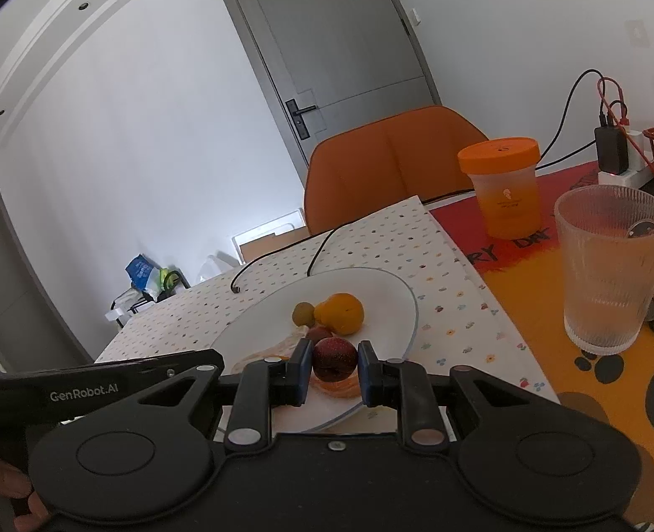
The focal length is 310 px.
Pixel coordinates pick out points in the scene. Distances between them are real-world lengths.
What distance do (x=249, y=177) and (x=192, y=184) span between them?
14.42 inches

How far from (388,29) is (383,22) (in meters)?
0.052

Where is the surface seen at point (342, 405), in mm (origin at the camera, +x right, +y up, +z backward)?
(11, -101, -212)

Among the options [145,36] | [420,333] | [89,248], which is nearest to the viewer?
[420,333]

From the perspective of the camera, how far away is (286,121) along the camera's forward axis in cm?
155.1

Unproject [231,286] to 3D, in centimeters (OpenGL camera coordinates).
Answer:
(-16.5, -3.5, -52.5)

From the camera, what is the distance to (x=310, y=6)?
1.263 metres

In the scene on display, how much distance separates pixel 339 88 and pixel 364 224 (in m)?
1.287

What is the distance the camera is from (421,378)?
8.5 centimetres

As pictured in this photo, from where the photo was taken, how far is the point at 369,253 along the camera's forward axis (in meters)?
0.434

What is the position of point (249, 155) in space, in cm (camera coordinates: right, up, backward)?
(-43.8, 62.3, -165.0)

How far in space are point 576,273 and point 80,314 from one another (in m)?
3.150

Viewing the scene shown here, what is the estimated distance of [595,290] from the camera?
0.450 ft

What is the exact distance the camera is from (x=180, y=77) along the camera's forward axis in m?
1.437

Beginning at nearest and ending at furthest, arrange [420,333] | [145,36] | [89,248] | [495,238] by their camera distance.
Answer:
[420,333] < [495,238] < [145,36] < [89,248]

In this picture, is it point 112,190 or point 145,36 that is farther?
point 112,190

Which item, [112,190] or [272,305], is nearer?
[272,305]

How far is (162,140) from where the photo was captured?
5.245 ft

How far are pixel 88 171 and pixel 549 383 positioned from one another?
247.3cm

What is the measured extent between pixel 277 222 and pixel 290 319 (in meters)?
1.514

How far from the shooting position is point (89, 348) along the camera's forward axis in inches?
91.05

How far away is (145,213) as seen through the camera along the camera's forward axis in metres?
1.794

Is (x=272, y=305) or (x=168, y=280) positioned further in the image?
(x=168, y=280)
